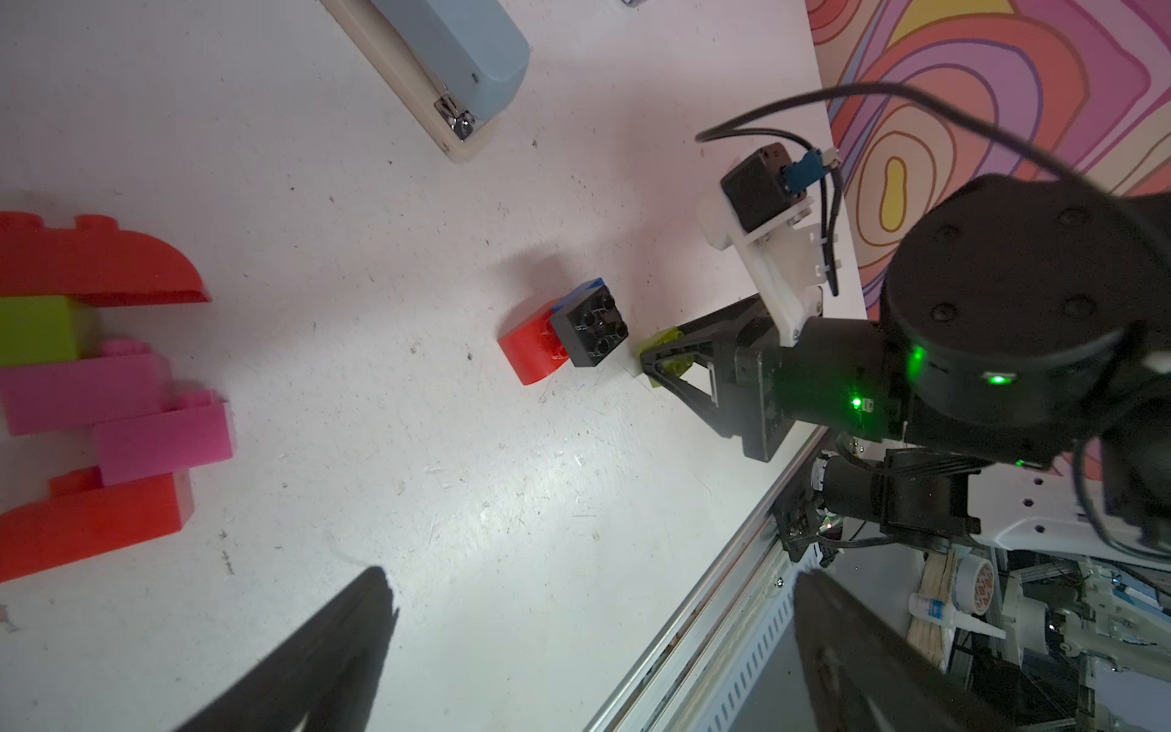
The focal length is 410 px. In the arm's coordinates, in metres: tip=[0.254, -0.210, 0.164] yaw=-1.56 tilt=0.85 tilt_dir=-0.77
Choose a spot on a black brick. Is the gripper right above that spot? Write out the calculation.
Black brick: pixel (593, 329)
Where the gripper would land: (407, 487)
Error right in the image ≈ 0.078 m
Error up in the image ≈ 0.077 m
Image right, in the arm's axes = (cos(yaw), sin(yaw)) = (cos(-1.56), sin(-1.56)) = (0.011, -1.000)
Image up, in the arm's axes = (-sin(yaw), cos(yaw)) = (1.000, 0.011)
Move = error right × image right + error up × image up = 0.078 × (0.011, -1.000) + 0.077 × (1.000, 0.011) = (0.078, -0.077) m
New position = tip + move = (0.254, -0.210) + (0.078, -0.077) = (0.332, -0.287) m
Length of the move = √(0.078² + (-0.077)²) = 0.110 m
Lined up (within 0.02 m)? 0.110 ≥ 0.02, so no
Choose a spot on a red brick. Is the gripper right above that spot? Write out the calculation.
Red brick: pixel (525, 348)
Where the gripper would land: (407, 487)
Error right in the image ≈ 0.060 m
Error up in the image ≈ 0.070 m
Image right, in the arm's axes = (cos(yaw), sin(yaw)) = (cos(-1.56), sin(-1.56)) = (0.011, -1.000)
Image up, in the arm's axes = (-sin(yaw), cos(yaw)) = (1.000, 0.011)
Move = error right × image right + error up × image up = 0.060 × (0.011, -1.000) + 0.070 × (1.000, 0.011) = (0.071, -0.059) m
New position = tip + move = (0.254, -0.210) + (0.071, -0.059) = (0.325, -0.269) m
Length of the move = √(0.071² + (-0.059)²) = 0.092 m
Lined up (within 0.02 m)? 0.092 ≥ 0.02, so no
